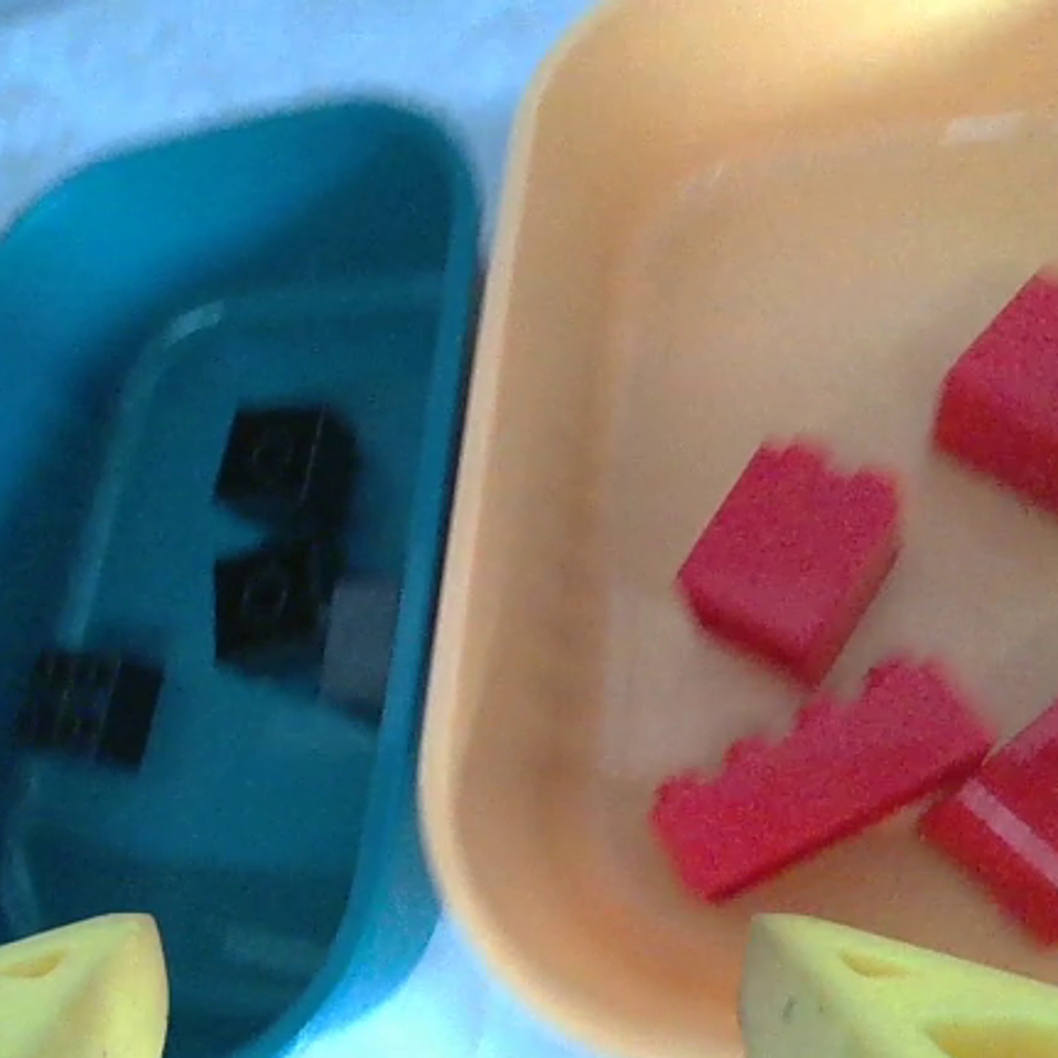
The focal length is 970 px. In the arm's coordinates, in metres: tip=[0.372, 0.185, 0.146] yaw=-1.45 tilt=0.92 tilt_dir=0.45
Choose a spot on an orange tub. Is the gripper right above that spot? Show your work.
Orange tub: at (497, 614)
Going straight down, the gripper lands at: (648, 984)
Error right in the picture ≈ -0.024 m
Error up in the picture ≈ 0.071 m
Picture right, in the arm's axes = (cos(yaw), sin(yaw)) = (cos(-1.45), sin(-1.45)) = (0.121, -0.993)
Picture up, in the arm's axes = (-sin(yaw), cos(yaw)) = (0.993, 0.121)
Move = error right × picture right + error up × picture up = -0.024 × (0.121, -0.993) + 0.071 × (0.993, 0.121) = (0.068, 0.032) m
Target = tip + move = (0.372, 0.185) + (0.068, 0.032) = (0.440, 0.217) m
Distance to move = √(0.068² + 0.032²) = 0.075 m
Lined up (within 0.02 m)? 0.075 ≥ 0.02, so no
